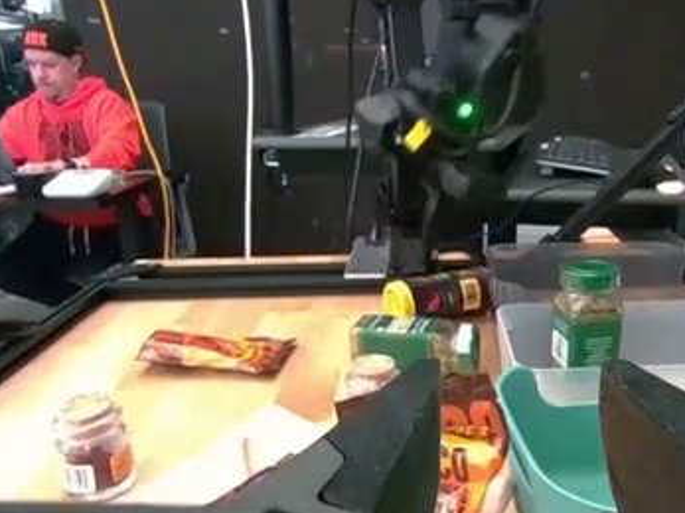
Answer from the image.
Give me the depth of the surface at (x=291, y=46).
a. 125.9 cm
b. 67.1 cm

a.

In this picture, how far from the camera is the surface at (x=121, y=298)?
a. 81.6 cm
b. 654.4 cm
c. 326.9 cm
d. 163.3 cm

a.

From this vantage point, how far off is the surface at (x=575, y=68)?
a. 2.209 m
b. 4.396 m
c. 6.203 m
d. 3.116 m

d.

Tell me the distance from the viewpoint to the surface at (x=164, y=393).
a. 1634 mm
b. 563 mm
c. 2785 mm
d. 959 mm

b.

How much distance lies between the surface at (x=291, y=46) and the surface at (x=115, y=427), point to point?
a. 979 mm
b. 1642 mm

a.

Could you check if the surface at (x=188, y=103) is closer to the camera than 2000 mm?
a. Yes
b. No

b.

